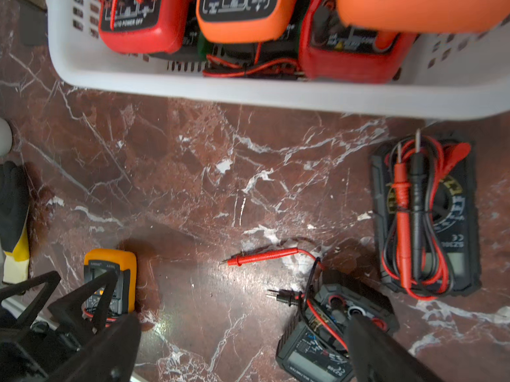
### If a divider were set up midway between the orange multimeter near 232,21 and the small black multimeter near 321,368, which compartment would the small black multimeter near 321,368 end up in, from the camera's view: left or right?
right

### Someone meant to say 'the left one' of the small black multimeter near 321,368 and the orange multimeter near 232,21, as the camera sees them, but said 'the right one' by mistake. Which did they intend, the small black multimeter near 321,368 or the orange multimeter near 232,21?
the orange multimeter

